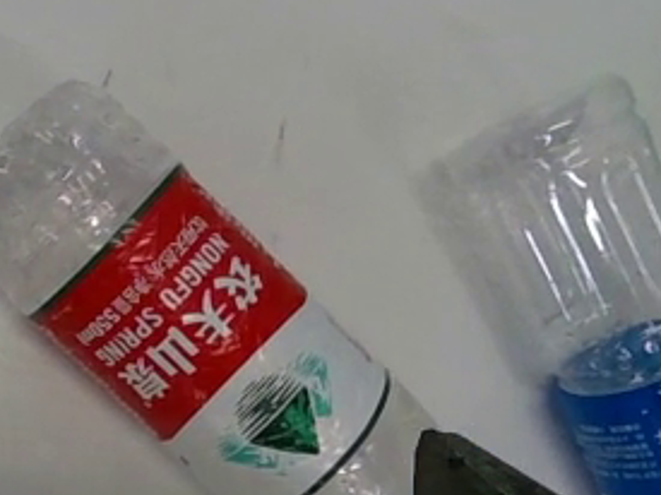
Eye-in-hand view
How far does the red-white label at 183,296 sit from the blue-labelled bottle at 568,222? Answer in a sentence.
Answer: In the real scene, the blue-labelled bottle at 568,222 and the red-white label at 183,296 are separated by 15.3 cm, point to point.
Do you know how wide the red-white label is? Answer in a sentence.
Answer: The span of the red-white label from edge to edge is 5.6 cm.
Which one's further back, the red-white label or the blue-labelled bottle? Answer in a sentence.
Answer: Checking the red-white label against the blue-labelled bottle, the farther from the camera turns out to be the blue-labelled bottle.
